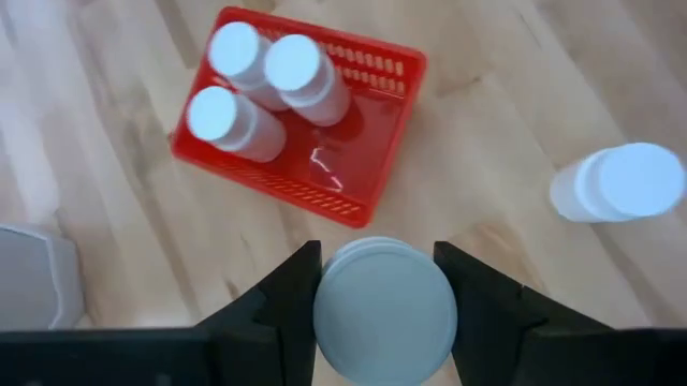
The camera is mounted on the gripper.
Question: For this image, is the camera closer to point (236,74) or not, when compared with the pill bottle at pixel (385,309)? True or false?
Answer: false

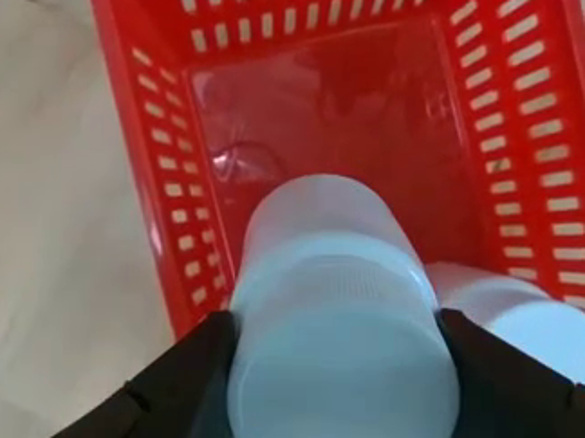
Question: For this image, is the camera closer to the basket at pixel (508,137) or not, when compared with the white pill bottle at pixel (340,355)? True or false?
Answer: false

